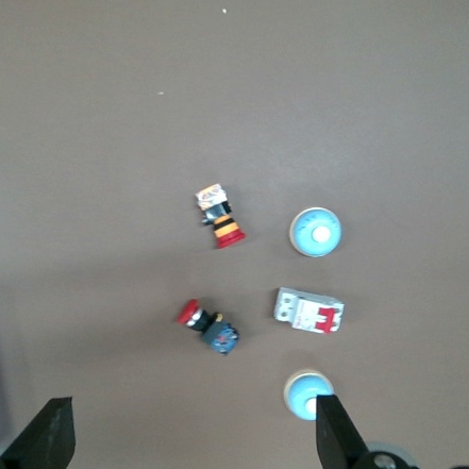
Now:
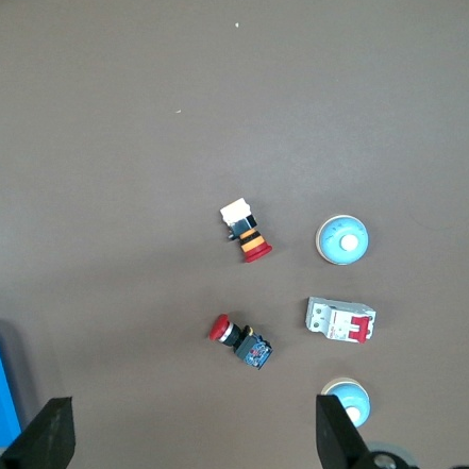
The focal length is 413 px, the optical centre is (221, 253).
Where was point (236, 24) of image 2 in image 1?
[223, 10]
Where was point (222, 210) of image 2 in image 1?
[198, 194]
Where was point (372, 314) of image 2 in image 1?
[340, 306]
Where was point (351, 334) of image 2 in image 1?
[317, 325]
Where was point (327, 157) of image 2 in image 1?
[305, 149]
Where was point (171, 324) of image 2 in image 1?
[140, 306]
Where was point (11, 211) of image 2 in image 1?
out of view
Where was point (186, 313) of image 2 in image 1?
[156, 295]
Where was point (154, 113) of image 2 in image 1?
[136, 92]
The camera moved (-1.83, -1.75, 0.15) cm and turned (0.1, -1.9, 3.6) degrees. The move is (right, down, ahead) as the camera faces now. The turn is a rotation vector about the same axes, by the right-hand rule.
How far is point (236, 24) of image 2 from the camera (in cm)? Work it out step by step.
In image 1: (223, 10)
Lens distortion: small
With the camera's turn undone = (223, 10) rotated by (-0.1, 1.9, -3.6) degrees = (221, 11)
Shift in x = 221 - 236 = -15 px
Pixels from centre = 221 - 221 = 0 px
Depth = (focal length × move right - pixels from centre × move ahead) / shift = (413 × (-1.83) - 0 × 0.15) / (-15) = (-755.79 - 0) / (-15) = -755.79 / (-15) = 50.4 cm
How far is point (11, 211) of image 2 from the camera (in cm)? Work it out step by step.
In image 1: out of view, so can't triangulate
Depth ≈ 54.1 cm
